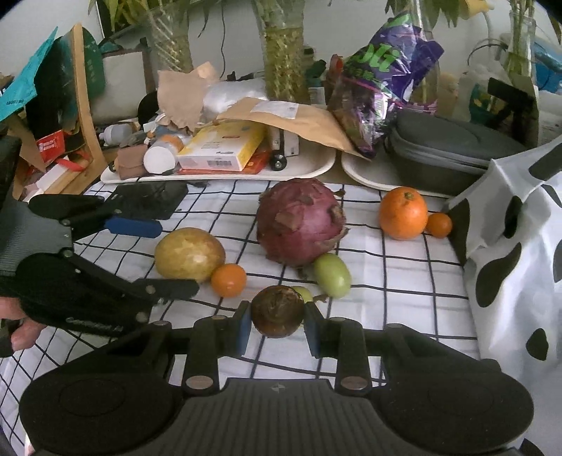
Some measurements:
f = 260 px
the tiny orange fruit at (439, 225) range from camera: 9.3 inches
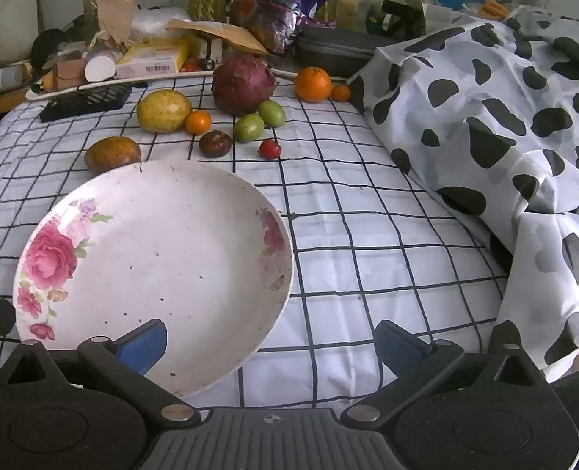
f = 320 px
the dark plum at (215, 143) range from camera: 12.2 inches
